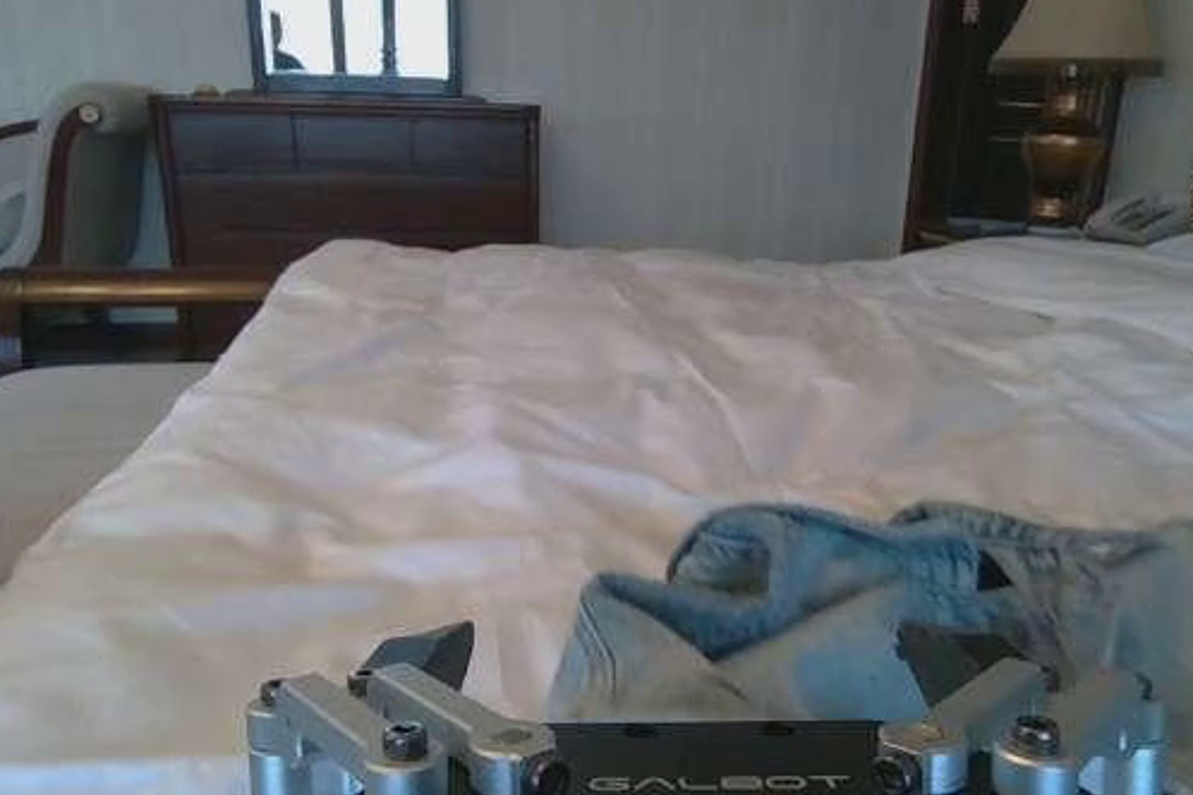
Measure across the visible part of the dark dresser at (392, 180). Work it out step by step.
Physical size ≈ 112.2 cm
Opposite edges: (164, 180), (537, 180)
Size in pixels = 537 − 164 = 373 px
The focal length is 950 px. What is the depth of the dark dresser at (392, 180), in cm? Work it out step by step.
Depth = focal length × physical size ÷ size in pixels = 950 × 112.2 ÷ 373 = 285.8 cm
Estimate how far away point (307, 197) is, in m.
2.92
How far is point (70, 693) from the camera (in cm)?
35.2
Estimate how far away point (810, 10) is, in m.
3.54
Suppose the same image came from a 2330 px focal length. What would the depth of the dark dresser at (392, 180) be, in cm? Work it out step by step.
Depth = focal length × physical size ÷ size in pixels = 2330 × 112.2 ÷ 373 = 700.9 cm
